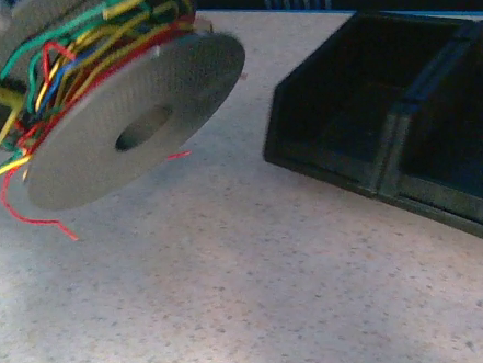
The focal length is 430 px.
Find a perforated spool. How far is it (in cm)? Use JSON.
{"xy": [135, 121], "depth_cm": 30.6}
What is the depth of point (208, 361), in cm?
31.7
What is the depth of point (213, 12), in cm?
73.1
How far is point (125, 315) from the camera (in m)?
0.37
